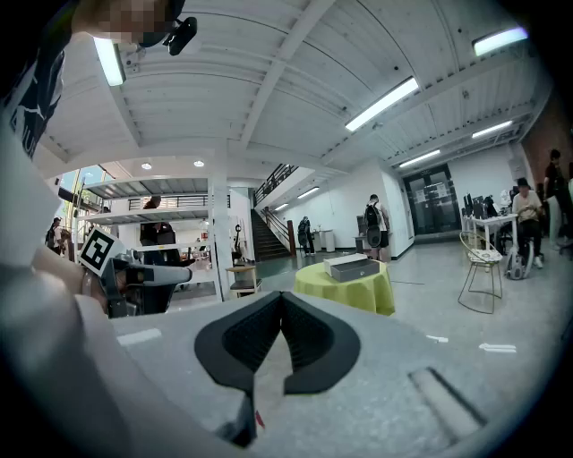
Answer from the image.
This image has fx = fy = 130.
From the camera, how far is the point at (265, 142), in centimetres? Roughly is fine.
249 centimetres, roughly.

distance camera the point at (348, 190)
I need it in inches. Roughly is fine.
It's about 157 inches away.

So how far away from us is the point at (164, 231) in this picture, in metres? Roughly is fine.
1.76 metres, roughly.

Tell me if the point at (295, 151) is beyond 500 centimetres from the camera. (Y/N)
N

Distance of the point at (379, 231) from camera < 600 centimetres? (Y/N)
Y

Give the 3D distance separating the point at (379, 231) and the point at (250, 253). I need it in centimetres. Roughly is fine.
That's roughly 359 centimetres.

